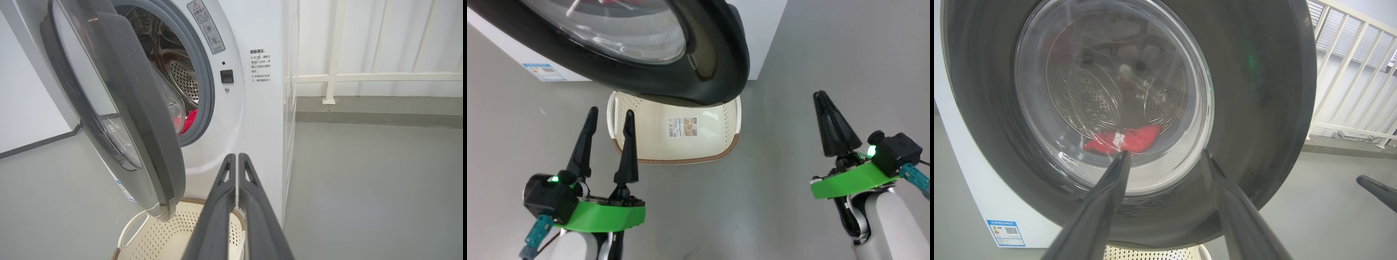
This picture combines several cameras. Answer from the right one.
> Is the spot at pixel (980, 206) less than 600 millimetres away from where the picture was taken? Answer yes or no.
Yes.
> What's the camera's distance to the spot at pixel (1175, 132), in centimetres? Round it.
38 centimetres.
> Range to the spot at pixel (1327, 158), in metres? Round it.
1.41 metres.
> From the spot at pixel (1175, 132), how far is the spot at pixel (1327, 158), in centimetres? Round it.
167 centimetres.
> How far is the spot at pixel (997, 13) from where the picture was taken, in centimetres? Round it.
22 centimetres.
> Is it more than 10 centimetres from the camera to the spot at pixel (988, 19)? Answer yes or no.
Yes.
